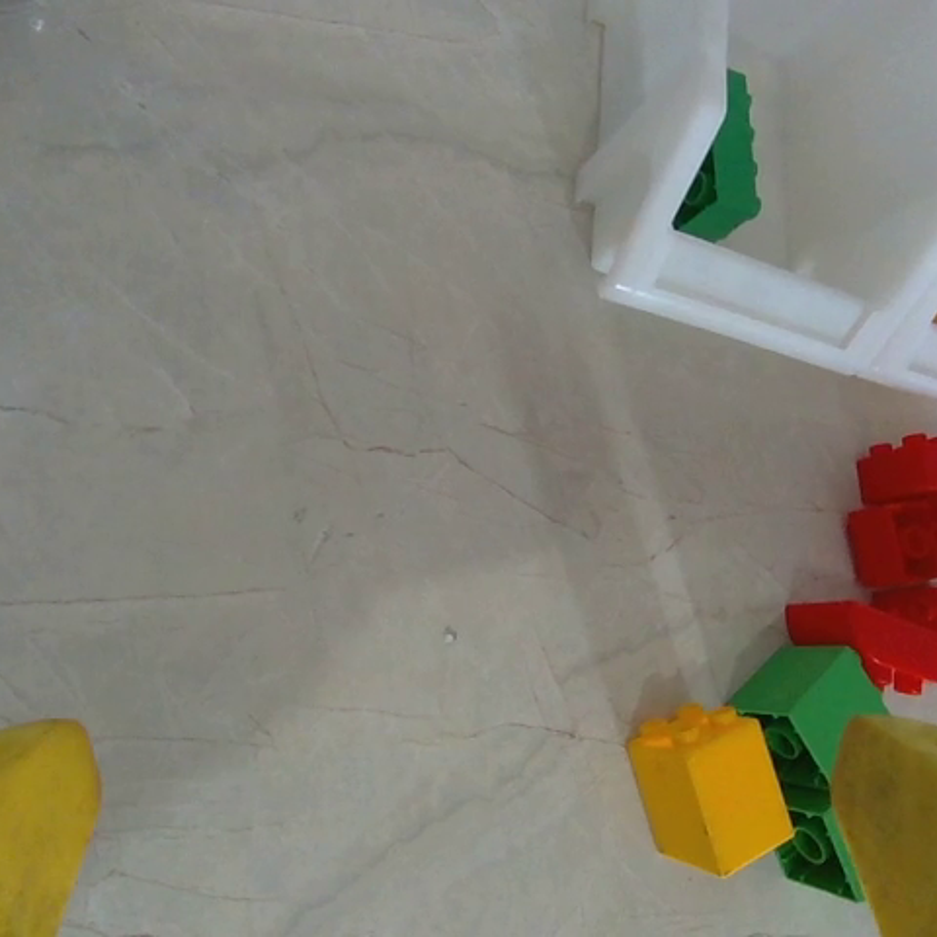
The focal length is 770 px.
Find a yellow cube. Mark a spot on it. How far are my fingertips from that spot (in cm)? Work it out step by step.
Where the fingertips would meet: at (463, 761), depth ~ 9.3 cm
Yellow cube: at (713, 785), depth ~ 23.4 cm
Forward = object depth - fingertip depth = 23.4 - 9.3 = 14.1 cm
Right of the fingertips ~ 7.8 cm
Down from the fingertips ~ 6.1 cm
Straight-line distance = sqrt(forward**2 + right**2 + down**2) = sqrt(14.1**2 + 7.8**2 + 6.1**2) = 17.2 cm
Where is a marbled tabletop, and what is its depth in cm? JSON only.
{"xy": [235, 389], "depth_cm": 23.5}
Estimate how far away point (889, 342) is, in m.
0.294
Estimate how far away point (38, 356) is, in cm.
21.5
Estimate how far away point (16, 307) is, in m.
0.215
